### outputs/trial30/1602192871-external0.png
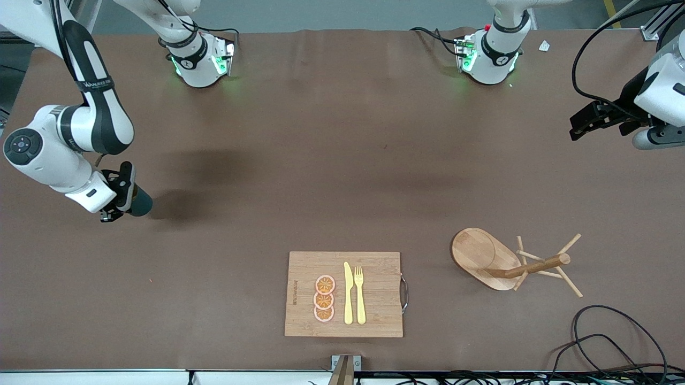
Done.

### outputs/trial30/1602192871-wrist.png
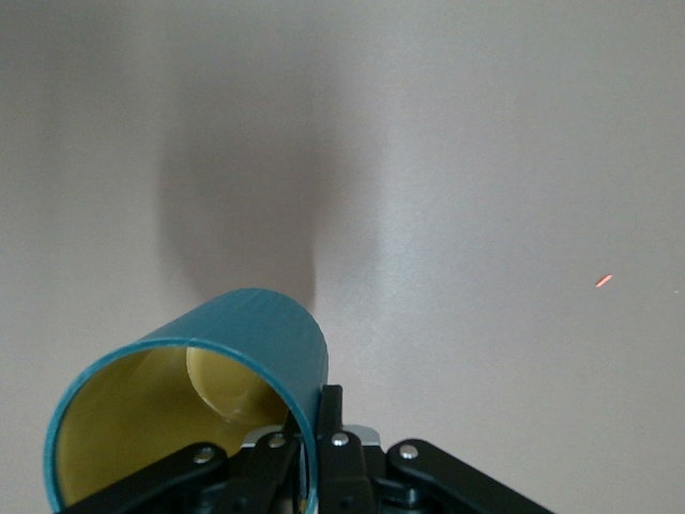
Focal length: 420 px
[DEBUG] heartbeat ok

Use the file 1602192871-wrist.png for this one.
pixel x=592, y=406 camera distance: 11.3 inches.
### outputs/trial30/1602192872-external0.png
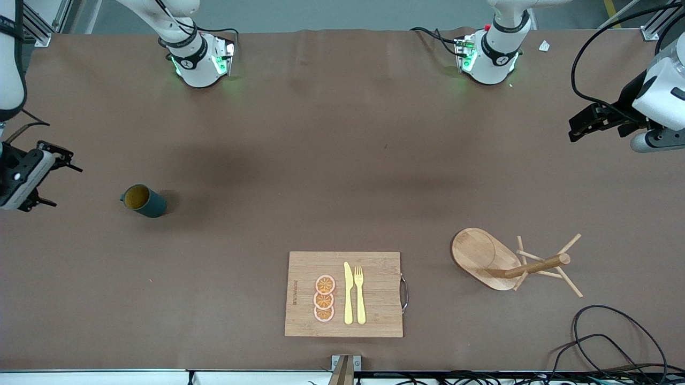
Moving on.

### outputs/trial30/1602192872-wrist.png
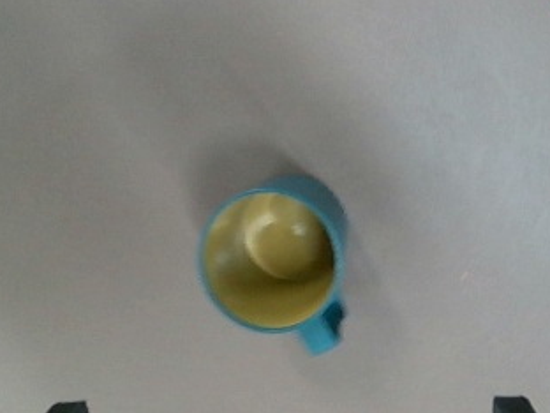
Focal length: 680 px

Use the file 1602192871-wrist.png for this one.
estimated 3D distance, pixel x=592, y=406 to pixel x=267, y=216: 10.2 inches.
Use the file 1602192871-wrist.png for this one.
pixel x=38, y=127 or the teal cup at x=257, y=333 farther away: Pixel x=38, y=127.
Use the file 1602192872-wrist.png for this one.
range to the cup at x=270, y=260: 18.8 inches.
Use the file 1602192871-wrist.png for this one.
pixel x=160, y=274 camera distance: 10.3 inches.
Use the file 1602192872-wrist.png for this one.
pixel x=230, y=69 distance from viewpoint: 18.4 inches.
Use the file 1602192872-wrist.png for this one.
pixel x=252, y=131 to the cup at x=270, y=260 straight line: 3.5 inches.
